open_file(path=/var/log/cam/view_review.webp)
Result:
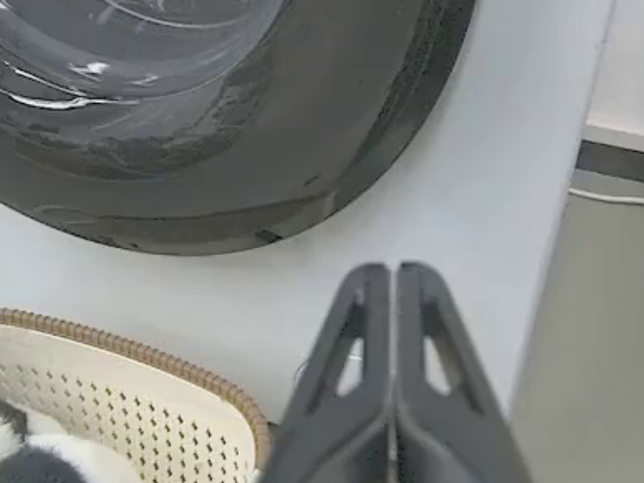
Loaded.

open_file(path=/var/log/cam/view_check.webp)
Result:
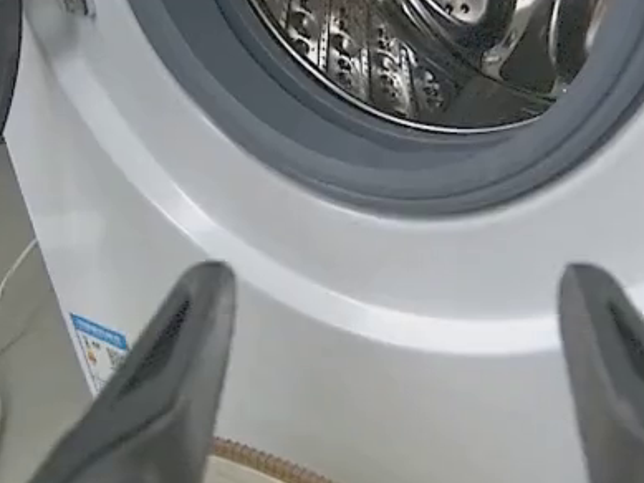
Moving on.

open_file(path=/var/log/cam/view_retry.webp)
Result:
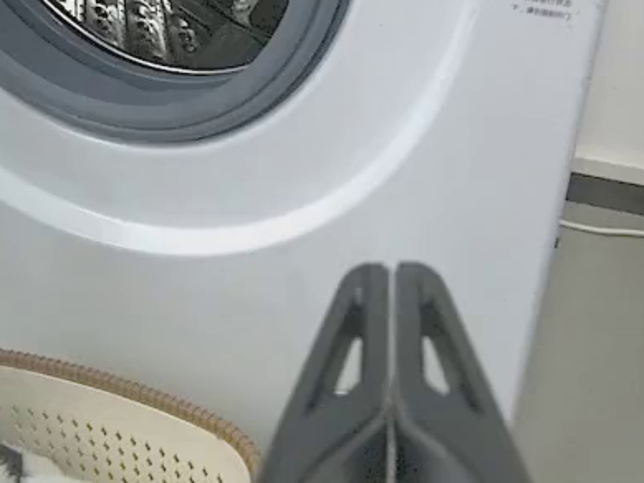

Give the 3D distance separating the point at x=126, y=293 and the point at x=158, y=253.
0.058 metres

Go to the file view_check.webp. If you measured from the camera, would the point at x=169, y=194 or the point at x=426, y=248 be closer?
the point at x=426, y=248

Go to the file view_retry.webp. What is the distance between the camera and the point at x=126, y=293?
0.621 metres

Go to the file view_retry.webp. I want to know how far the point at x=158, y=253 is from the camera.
0.583 metres

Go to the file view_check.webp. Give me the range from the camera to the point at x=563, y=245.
0.399 metres

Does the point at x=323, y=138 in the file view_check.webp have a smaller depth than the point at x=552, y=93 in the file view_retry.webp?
nope

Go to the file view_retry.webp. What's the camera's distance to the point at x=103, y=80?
0.569 metres

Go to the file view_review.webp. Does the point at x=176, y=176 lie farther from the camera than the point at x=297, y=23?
yep

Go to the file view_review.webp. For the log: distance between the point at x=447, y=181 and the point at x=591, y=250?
0.518 metres

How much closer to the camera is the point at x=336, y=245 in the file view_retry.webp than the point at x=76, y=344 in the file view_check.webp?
0.197 metres

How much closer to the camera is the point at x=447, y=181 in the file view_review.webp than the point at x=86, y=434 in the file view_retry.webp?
0.154 metres

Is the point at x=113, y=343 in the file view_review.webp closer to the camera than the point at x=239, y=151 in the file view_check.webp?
nope

